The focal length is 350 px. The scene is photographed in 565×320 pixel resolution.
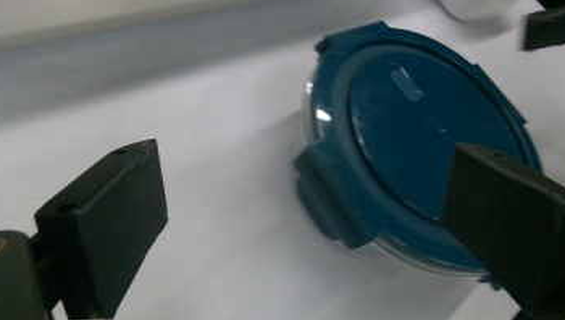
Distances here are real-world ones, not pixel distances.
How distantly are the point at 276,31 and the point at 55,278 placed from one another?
0.832 feet

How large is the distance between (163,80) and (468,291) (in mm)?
246

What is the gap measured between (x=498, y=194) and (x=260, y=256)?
5.43 inches

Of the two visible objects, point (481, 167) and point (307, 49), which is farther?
point (307, 49)

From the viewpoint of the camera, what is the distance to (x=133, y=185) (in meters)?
0.086

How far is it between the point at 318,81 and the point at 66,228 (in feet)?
0.439

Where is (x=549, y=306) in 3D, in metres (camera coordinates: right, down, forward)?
(0.055, 0.030, 0.071)

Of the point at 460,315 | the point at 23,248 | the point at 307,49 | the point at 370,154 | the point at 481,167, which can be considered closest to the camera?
the point at 23,248

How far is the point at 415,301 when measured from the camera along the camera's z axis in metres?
0.216

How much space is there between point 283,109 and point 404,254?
13.6 cm

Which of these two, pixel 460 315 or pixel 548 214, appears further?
pixel 460 315

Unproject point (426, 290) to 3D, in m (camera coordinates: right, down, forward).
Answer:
(0.093, 0.083, 0.222)

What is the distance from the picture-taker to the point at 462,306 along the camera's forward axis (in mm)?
226

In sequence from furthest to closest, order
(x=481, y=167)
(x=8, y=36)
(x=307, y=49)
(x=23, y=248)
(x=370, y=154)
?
(x=307, y=49) → (x=8, y=36) → (x=370, y=154) → (x=481, y=167) → (x=23, y=248)

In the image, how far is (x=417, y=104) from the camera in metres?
0.190

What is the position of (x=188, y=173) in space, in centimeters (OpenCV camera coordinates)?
(-5.5, 0.8, 20.4)

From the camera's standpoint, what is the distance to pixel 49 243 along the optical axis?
0.067 m

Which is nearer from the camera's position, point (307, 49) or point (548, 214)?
point (548, 214)

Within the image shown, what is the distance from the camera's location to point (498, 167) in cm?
8.2

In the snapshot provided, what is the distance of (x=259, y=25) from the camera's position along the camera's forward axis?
280 mm

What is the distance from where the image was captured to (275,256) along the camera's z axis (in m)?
0.199

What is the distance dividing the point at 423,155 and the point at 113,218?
14.6 centimetres

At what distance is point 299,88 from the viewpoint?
10.42 inches
